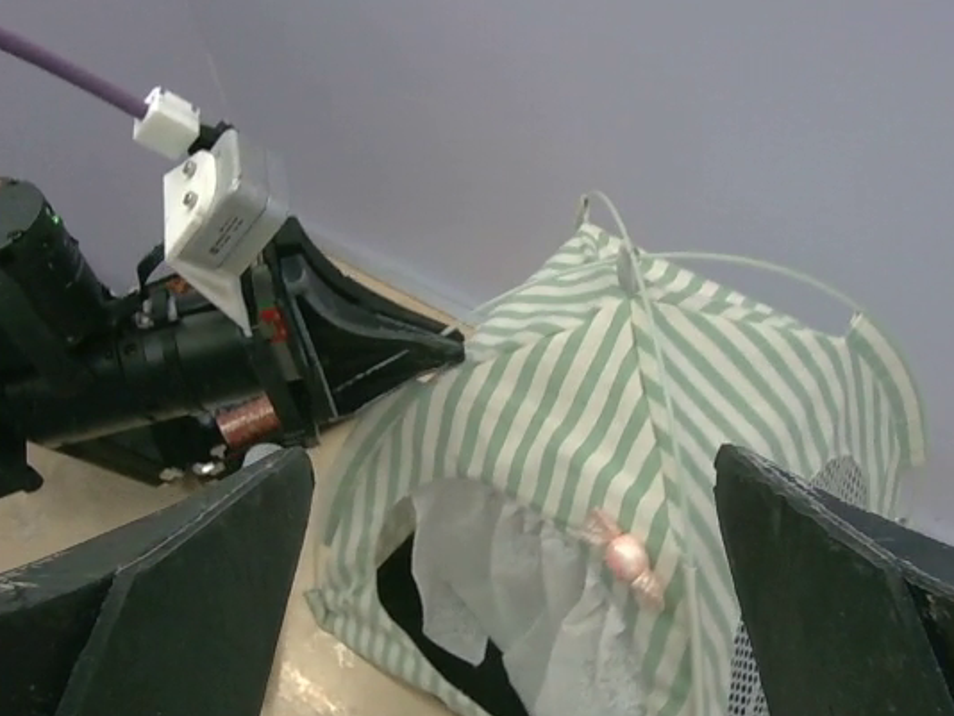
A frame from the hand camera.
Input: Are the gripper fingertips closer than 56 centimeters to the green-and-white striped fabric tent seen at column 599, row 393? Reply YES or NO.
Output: YES.
